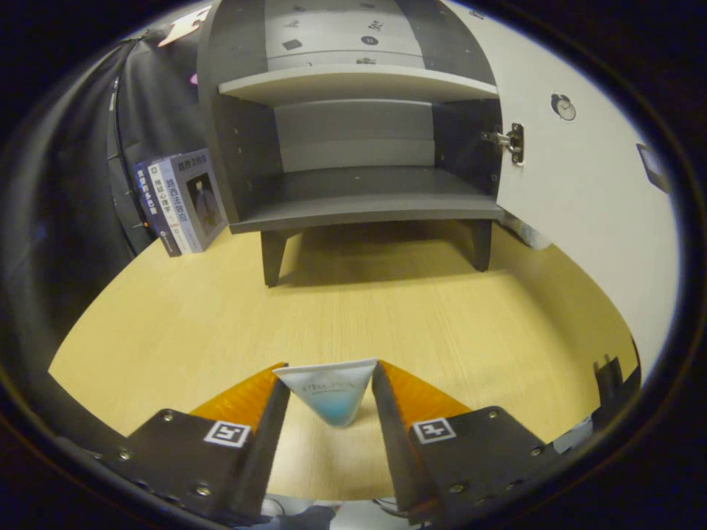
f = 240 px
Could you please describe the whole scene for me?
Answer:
A gripper with orange and black fingers is holding a white and light blue item above a pale wooden surface. Ahead stands a dark grey cabinet on short legs, with its white door open and a shelf inside. A few books stand upright to the left, in front of dark fabric.
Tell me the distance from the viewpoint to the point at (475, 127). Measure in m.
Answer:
0.269 meters
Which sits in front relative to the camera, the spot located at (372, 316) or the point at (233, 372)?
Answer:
the point at (233, 372)
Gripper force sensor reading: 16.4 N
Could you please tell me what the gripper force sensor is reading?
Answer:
The gripper force sensor is reading 16.4 N.
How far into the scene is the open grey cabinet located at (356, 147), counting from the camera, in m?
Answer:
0.441 meters
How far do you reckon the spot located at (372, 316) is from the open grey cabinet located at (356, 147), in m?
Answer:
0.381 meters
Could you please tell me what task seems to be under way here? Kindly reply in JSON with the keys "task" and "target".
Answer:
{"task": "probably moving the held item into the open cabinet", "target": "white and light blue tapered item"}
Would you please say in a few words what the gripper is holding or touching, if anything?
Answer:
A white and light blue tapered item
